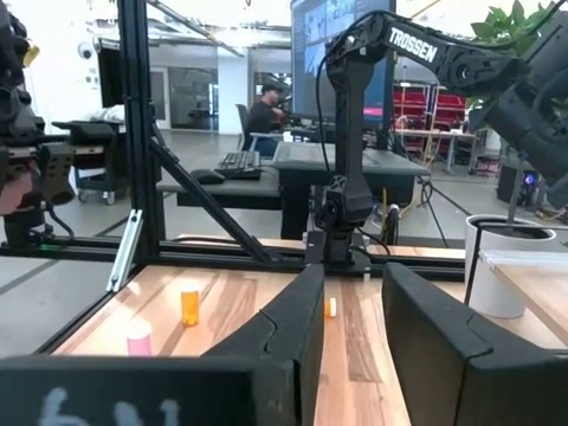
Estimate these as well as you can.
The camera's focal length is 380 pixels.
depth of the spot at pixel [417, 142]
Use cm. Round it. 535 centimeters
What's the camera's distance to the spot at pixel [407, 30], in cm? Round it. 52 centimeters
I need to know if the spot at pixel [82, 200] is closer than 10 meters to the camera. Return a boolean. true
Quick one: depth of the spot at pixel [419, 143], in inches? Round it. 211 inches
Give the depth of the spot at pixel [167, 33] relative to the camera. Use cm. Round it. 462 centimeters
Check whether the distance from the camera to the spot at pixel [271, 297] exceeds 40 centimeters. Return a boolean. true
